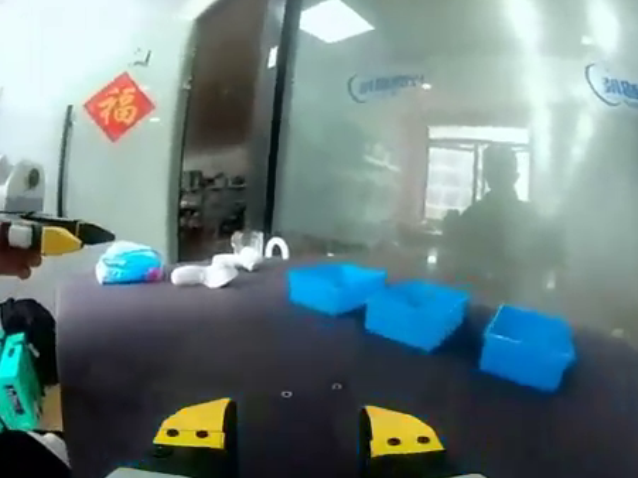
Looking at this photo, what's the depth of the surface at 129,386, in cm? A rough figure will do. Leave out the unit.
21

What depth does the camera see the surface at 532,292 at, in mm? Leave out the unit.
510

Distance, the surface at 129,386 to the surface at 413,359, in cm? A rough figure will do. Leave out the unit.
32

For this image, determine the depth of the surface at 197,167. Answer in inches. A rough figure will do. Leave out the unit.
62

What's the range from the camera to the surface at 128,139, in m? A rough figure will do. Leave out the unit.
1.42

